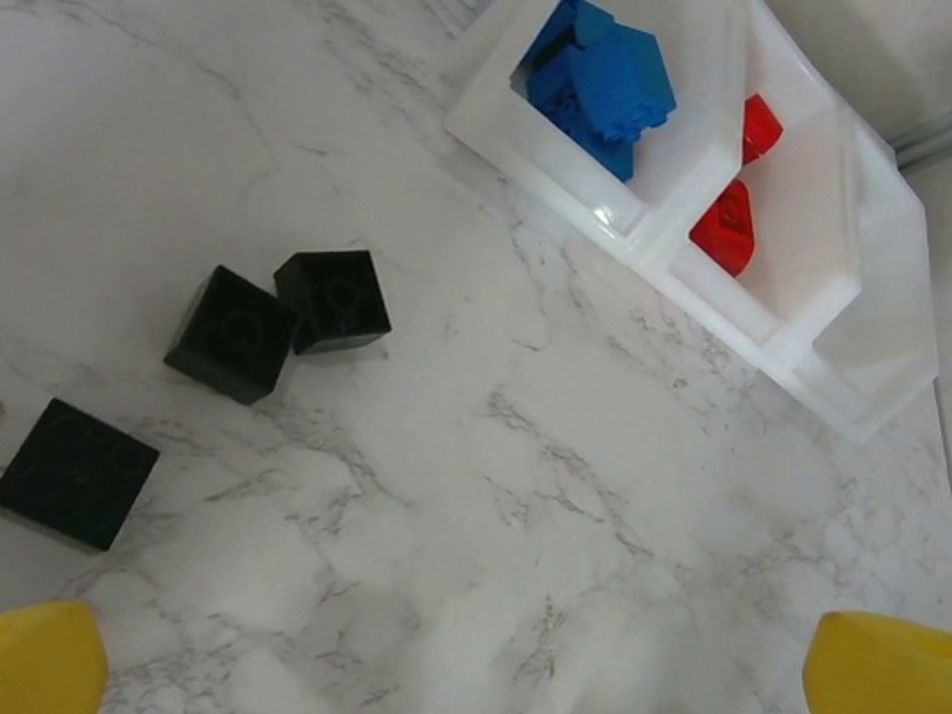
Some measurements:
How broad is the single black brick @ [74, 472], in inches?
1.2 in
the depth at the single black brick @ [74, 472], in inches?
7.3 in
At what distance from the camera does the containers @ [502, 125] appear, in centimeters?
29.8 cm
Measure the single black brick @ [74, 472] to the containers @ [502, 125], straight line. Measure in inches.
8.6 in
